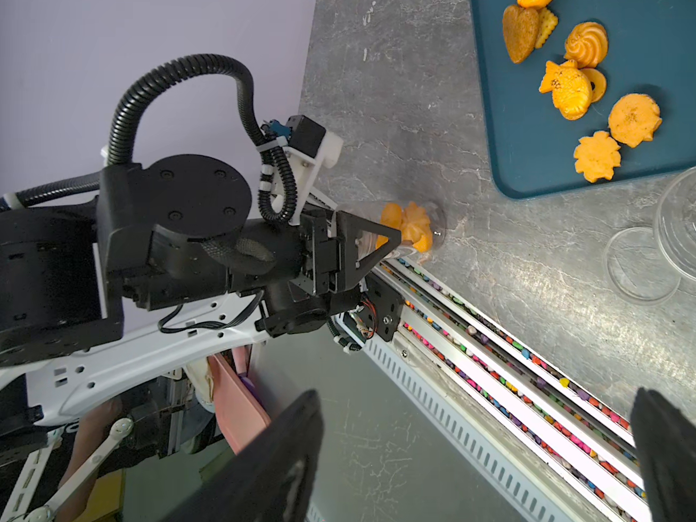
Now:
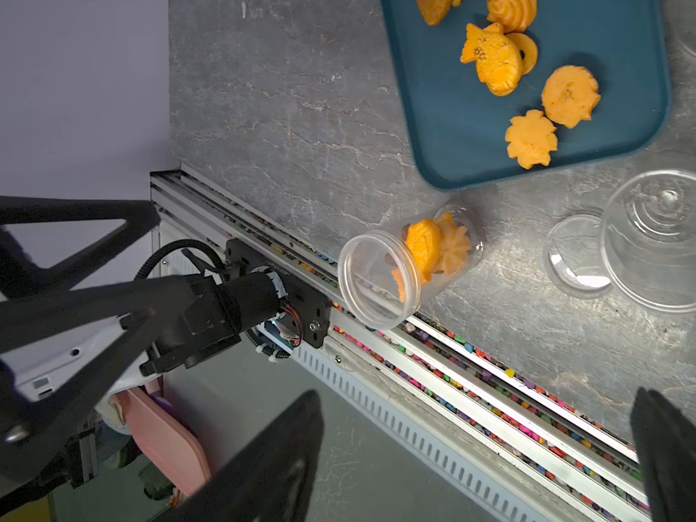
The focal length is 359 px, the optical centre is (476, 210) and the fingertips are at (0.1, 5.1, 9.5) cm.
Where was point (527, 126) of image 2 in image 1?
[594, 145]
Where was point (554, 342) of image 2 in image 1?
[609, 350]
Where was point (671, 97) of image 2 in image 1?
out of view
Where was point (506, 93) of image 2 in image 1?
[576, 117]
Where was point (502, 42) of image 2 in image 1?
[576, 74]
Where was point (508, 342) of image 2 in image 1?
[565, 347]
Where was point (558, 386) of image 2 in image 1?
[612, 396]
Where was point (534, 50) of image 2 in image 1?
[603, 82]
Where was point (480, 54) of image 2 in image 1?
[556, 84]
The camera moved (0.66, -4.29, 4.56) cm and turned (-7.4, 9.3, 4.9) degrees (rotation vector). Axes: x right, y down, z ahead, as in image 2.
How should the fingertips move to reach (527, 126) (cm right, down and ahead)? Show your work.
Same point in image 1: (594, 145)
Lens distortion: small
Corrected for the turn = (594, 145) rotated by (7.4, -9.3, -4.9) degrees = (527, 92)
Shift in y = 92 - 126 = -34 px
Pixels from centre = 92 - 210 = -118 px
Depth = (focal length * move down - pixels from centre * move ahead) / shift = (359 * (-4.29) - (-118) * 4.56) / (-34) = (-1540.11 - (-538.08)) / (-34) = -1002.03 / (-34) = 29.5 cm
Right of the camera ≈ 4.2 cm
Down from the camera ≈ -6.4 cm
Offset = (right, down, depth) - fingertips = (4.2, -6.4, 29.5) - (0.1, 5.1, 9.5) = (4.1, -11.5, 20.0) cm
Is that point where the fingertips would close? no
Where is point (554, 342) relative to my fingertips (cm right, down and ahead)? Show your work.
Same point in image 1: (609, 350)
Lens distortion: small
Corrected for the turn = (609, 350) rotated by (7.4, -9.3, -4.9) degrees = (551, 285)
Shift in y = 285 - 342 = -57 px
Pixels from centre = 285 - 210 = 75 px
Depth = (focal length * move down - pixels from centre * move ahead) / shift = (359 * (-4.29) - 75 * 4.56) / (-57) = (-1540.11 - 342) / (-57) = -1882.11 / (-57) = 33.0 cm
Right of the camera ≈ 7.1 cm
Down from the camera ≈ 11.3 cm
Offset = (right, down, depth) - fingertips = (7.1, 11.3, 33.0) - (0.1, 5.1, 9.5) = (7.0, 6.2, 23.5) cm
Is that point where the fingertips would close? no
